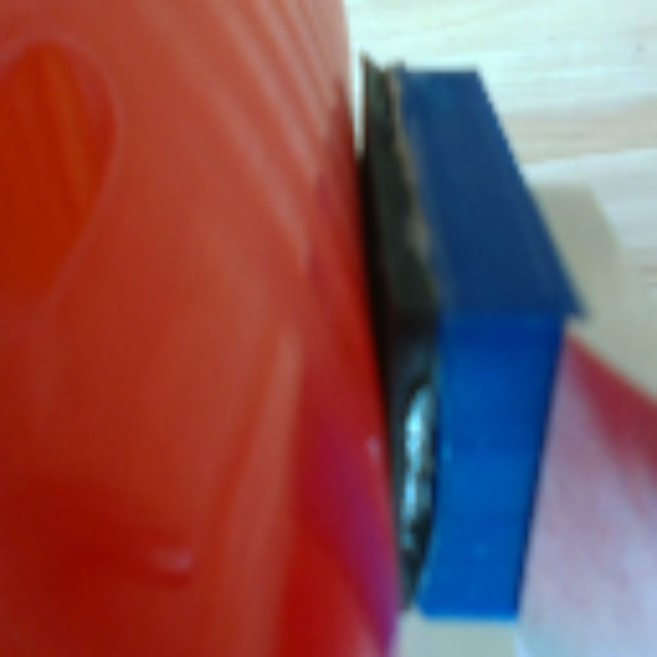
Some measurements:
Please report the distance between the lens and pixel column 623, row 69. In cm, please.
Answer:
Approximately 42.1 cm
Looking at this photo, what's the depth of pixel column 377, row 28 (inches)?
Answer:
Approximately 16.0 in
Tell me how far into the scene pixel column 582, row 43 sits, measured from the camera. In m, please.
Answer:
Approximately 0.411 m
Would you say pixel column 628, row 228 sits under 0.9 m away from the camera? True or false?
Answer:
True
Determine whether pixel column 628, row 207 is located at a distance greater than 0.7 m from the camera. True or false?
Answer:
False
